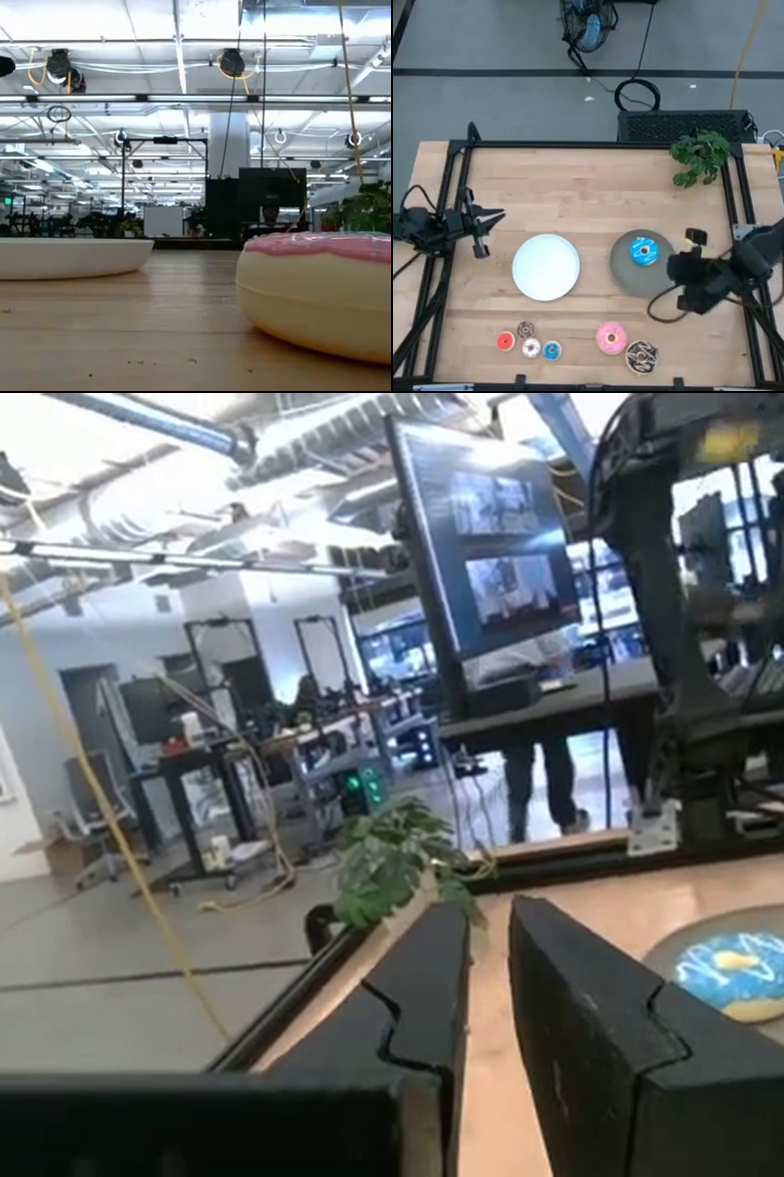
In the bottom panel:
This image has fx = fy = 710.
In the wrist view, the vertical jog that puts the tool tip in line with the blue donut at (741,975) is 0.208 m down.
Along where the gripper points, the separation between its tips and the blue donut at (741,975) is 0.286 m.
